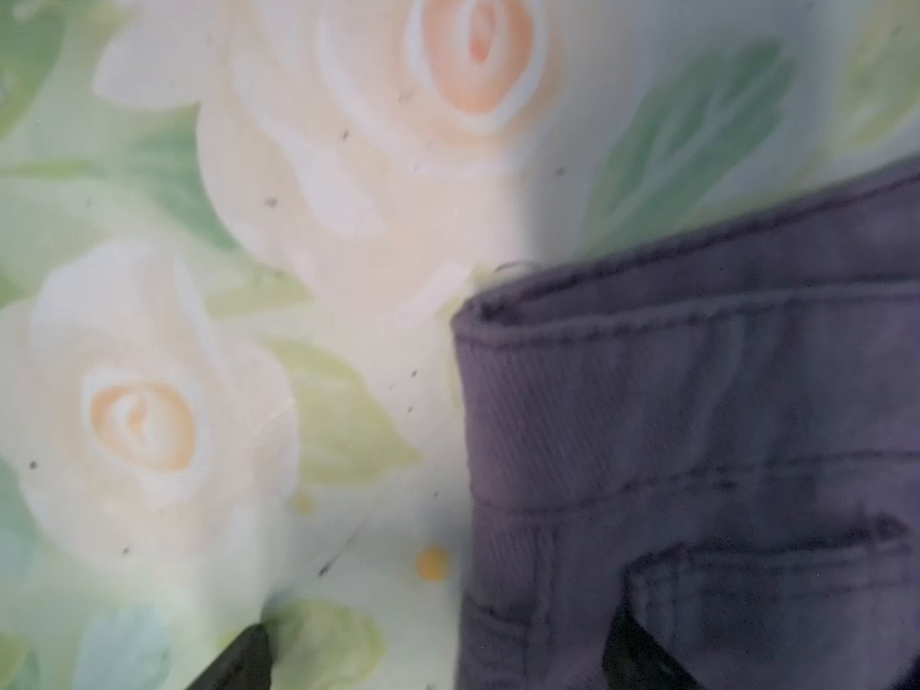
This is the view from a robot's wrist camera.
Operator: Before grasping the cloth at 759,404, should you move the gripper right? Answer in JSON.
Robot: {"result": true}
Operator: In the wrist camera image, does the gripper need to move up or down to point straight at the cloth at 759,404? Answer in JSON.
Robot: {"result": "up"}
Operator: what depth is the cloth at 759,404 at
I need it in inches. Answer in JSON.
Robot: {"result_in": 3.2}
